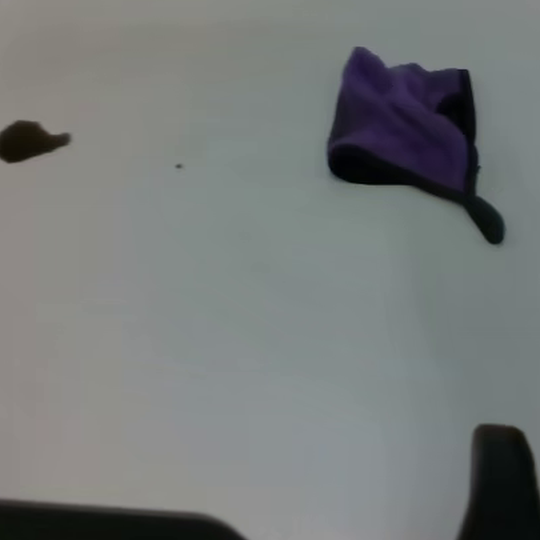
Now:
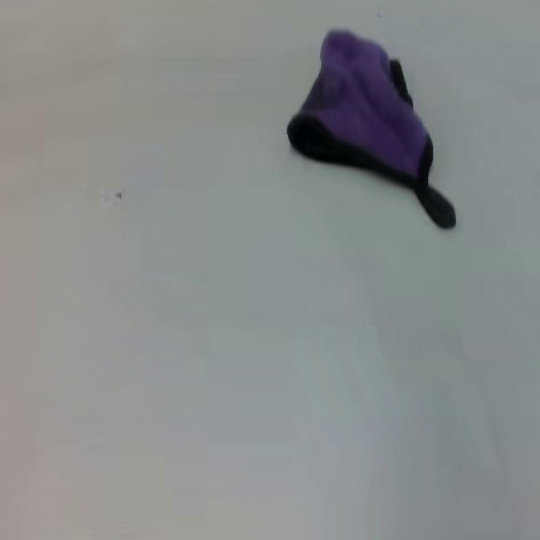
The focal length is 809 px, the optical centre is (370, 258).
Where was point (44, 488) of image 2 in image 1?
[96, 459]
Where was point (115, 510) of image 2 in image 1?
[162, 483]
